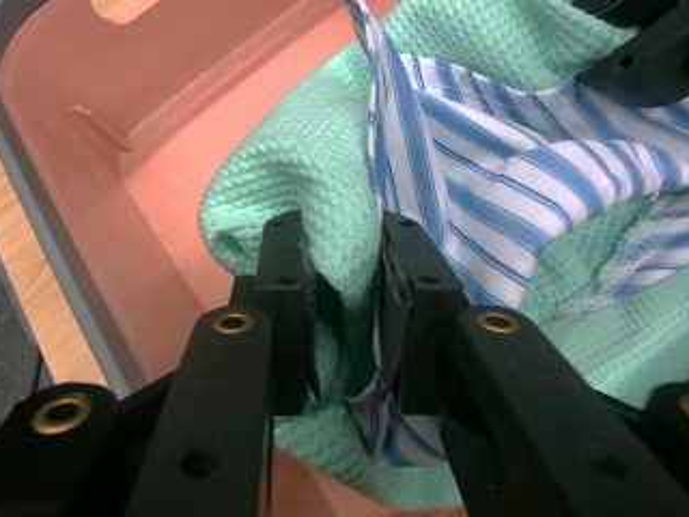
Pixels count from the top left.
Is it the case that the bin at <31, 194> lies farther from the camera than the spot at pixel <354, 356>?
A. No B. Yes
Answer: B
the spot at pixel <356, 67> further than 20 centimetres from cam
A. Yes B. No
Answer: B
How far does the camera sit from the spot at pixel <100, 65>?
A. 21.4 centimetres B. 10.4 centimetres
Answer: A
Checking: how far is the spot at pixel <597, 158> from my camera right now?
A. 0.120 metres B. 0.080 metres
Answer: A
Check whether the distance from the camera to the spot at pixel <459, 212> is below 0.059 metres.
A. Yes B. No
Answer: B
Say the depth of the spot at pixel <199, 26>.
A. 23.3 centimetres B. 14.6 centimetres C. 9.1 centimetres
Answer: A
